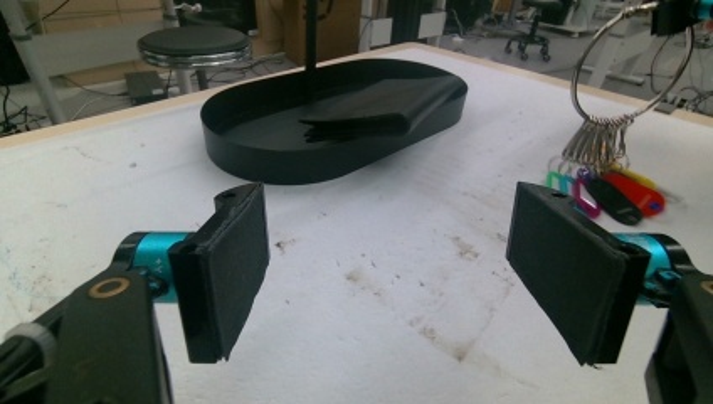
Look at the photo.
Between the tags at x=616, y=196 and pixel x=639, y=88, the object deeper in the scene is pixel x=639, y=88.
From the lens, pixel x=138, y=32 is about 1567 mm away.
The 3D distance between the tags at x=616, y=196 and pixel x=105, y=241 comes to 353 mm.
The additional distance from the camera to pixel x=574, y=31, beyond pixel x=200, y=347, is 3726 mm.
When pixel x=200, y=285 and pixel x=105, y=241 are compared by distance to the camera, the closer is pixel x=200, y=285.
